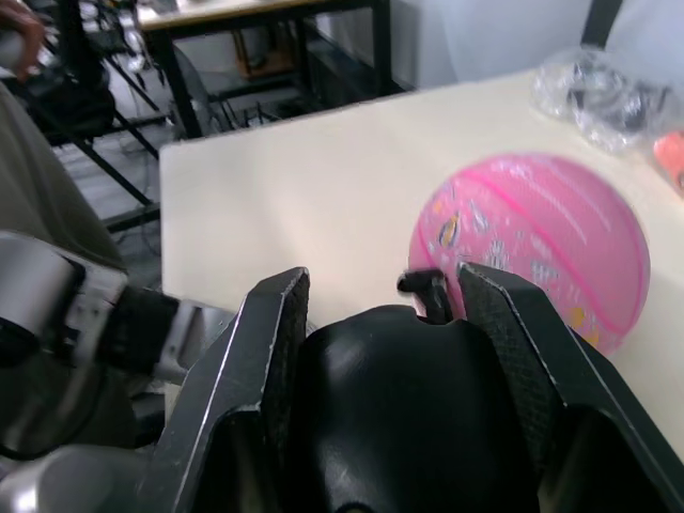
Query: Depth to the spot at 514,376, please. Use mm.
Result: 71
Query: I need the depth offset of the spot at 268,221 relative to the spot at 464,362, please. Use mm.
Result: 469
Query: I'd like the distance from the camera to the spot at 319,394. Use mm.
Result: 75
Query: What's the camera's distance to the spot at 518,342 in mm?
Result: 69
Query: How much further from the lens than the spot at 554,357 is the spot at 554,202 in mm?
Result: 203
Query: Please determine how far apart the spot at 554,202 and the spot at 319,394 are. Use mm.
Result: 243
